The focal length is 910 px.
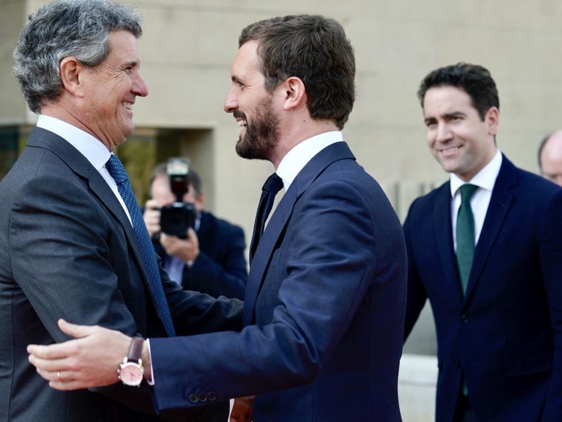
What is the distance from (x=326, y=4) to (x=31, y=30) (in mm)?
5744

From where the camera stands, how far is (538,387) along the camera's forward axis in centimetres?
342

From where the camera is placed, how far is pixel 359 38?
8165 mm

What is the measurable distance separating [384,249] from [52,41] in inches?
43.0

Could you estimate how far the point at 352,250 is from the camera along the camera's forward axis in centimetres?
225

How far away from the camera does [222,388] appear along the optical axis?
2.17 meters

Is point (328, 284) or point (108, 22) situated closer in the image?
point (328, 284)

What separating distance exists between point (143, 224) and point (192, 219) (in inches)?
87.1

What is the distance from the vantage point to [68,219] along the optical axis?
7.52 ft

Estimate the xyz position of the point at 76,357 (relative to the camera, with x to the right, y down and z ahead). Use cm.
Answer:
(-47, 34, 209)

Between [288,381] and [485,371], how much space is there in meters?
1.53

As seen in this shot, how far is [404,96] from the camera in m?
8.37

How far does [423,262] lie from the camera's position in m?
3.79

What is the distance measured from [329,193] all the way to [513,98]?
6952 millimetres

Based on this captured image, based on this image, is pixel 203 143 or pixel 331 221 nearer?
pixel 331 221

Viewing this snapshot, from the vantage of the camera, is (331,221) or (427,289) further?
(427,289)

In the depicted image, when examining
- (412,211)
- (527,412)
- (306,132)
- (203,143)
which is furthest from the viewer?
(203,143)

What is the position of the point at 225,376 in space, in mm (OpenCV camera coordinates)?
(-132, 395, 2158)

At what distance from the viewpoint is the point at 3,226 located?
2.33 metres

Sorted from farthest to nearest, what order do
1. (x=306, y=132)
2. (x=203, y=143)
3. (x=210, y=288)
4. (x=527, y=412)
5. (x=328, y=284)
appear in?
(x=203, y=143)
(x=210, y=288)
(x=527, y=412)
(x=306, y=132)
(x=328, y=284)

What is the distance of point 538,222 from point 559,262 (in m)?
0.19

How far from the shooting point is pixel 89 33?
2575 mm

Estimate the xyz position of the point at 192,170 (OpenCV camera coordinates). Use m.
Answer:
(-0.59, -0.27, 6.03)
